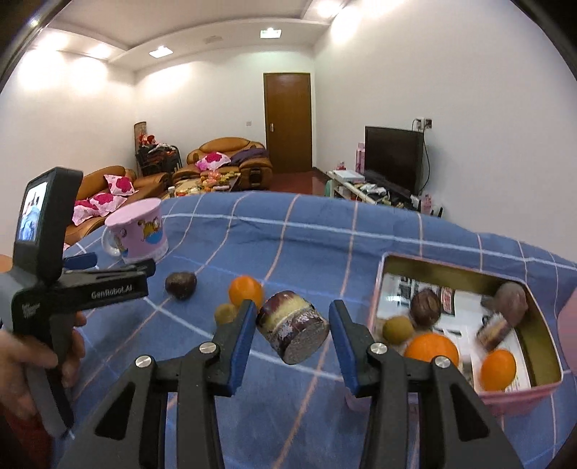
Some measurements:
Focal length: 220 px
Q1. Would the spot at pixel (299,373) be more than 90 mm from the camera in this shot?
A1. Yep.

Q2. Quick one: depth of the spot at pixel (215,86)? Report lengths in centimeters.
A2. 318.9 cm.

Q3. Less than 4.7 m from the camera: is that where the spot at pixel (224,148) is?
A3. Yep.

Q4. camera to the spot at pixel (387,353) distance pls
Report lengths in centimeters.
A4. 7.0 cm.

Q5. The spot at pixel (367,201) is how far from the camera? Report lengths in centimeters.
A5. 152.8 cm.

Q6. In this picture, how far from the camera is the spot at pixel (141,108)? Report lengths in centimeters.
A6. 303.9 cm.

